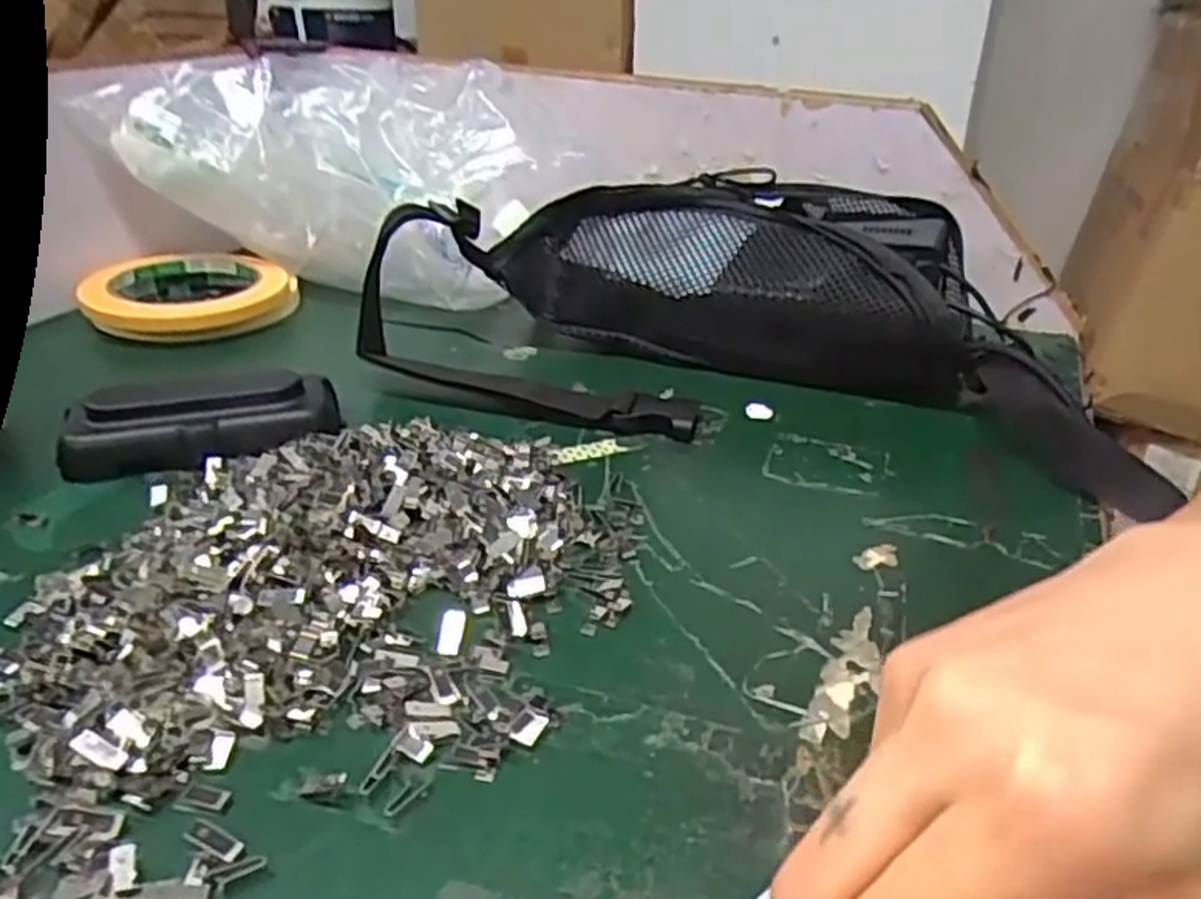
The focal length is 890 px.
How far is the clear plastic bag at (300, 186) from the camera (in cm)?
54.2
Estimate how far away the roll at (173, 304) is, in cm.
53.8
